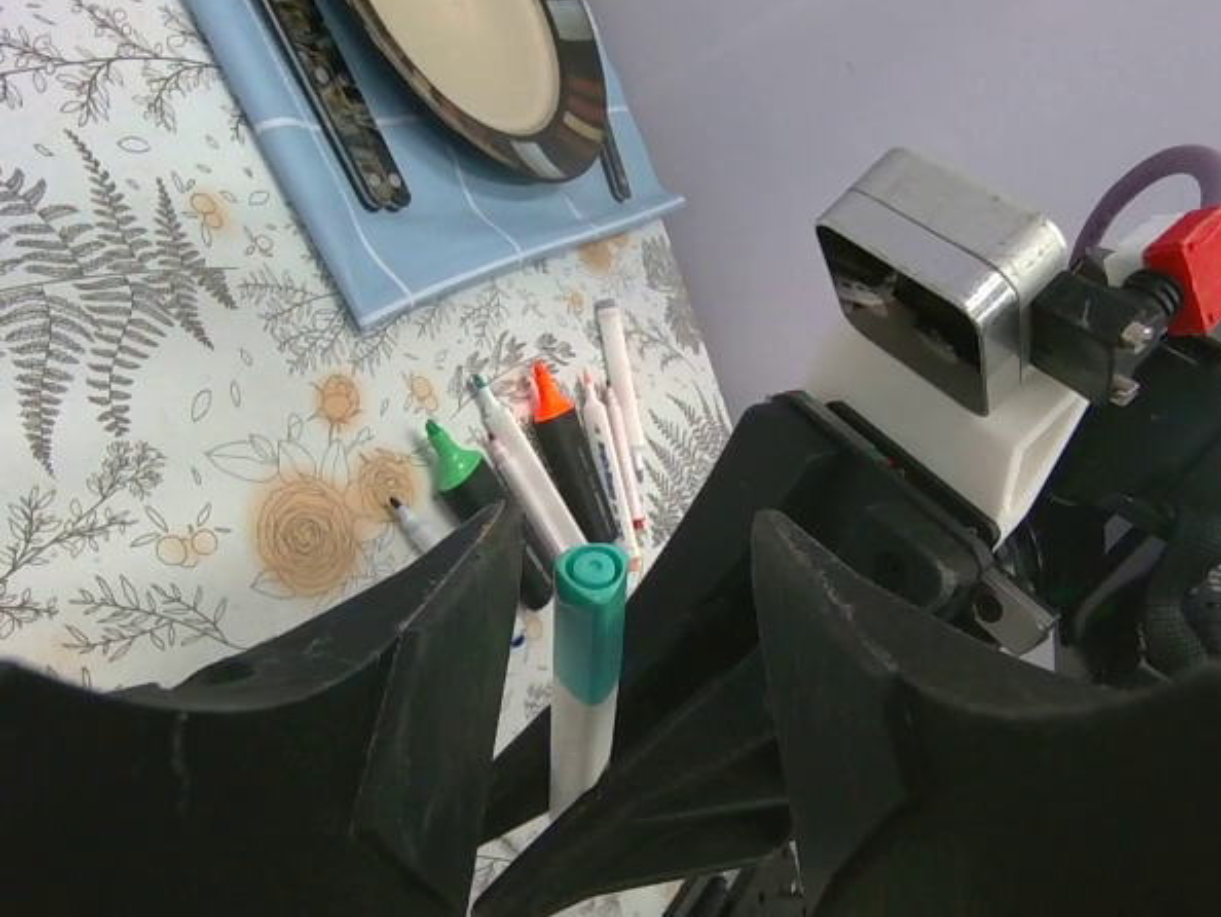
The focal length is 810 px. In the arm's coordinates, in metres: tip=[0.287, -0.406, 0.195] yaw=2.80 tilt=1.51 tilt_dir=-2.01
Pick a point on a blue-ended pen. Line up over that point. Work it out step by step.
Blue-ended pen: at (586, 572)
Spot straight below the gripper: (140, 671)
Error right in the picture ≈ -0.015 m, after correcting for the viewing angle (in raw pixels, the point is right of the landing spot)
Error up in the picture ≈ -0.015 m, after correcting for the viewing angle (in raw pixels, the point is above the landing spot)
Picture right, in the arm's axes = (cos(yaw), sin(yaw)) = (cos(2.80), sin(2.80)) = (-0.942, 0.335)
Picture up, in the arm's axes = (-sin(yaw), cos(yaw)) = (-0.335, -0.942)
Move = error right × picture right + error up × picture up = -0.015 × (-0.942, 0.335) + (-0.015) × (-0.335, -0.942) = (0.019, 0.009) m
New position = tip + move = (0.287, -0.406) + (0.019, 0.009) = (0.306, -0.397) m
Length of the move = √(0.019² + 0.009²) = 0.021 m
Lined up before the move (within 0.02 m)? 0.021 ≥ 0.02, so no
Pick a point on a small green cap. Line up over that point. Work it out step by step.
Small green cap: at (459, 459)
Spot straight below the gripper: (140, 671)
Error right in the picture ≈ 0.088 m
Error up in the picture ≈ 0.109 m
Picture right, in the arm's axes = (cos(yaw), sin(yaw)) = (cos(2.80), sin(2.80)) = (-0.942, 0.335)
Picture up, in the arm's axes = (-sin(yaw), cos(yaw)) = (-0.335, -0.942)
Move = error right × picture right + error up × picture up = 0.088 × (-0.942, 0.335) + 0.109 × (-0.335, -0.942) = (-0.119, -0.073) m
New position = tip + move = (0.287, -0.406) + (-0.119, -0.073) = (0.168, -0.479) m
Length of the move = √((-0.119)² + (-0.073)²) = 0.140 m
Lined up before the move (within 0.02 m)? 0.140 ≥ 0.02, so no
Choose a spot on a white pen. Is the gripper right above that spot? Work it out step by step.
White pen: at (422, 527)
Spot straight below the gripper: (140, 671)
Error right in the picture ≈ 0.083 m
Error up in the picture ≈ 0.078 m
Picture right, in the arm's axes = (cos(yaw), sin(yaw)) = (cos(2.80), sin(2.80)) = (-0.942, 0.335)
Picture up, in the arm's axes = (-sin(yaw), cos(yaw)) = (-0.335, -0.942)
Move = error right × picture right + error up × picture up = 0.083 × (-0.942, 0.335) + 0.078 × (-0.335, -0.942) = (-0.104, -0.046) m
New position = tip + move = (0.287, -0.406) + (-0.104, -0.046) = (0.183, -0.452) m
Length of the move = √((-0.104)² + (-0.046)²) = 0.114 m
Lined up (within 0.02 m)? 0.114 ≥ 0.02, so no
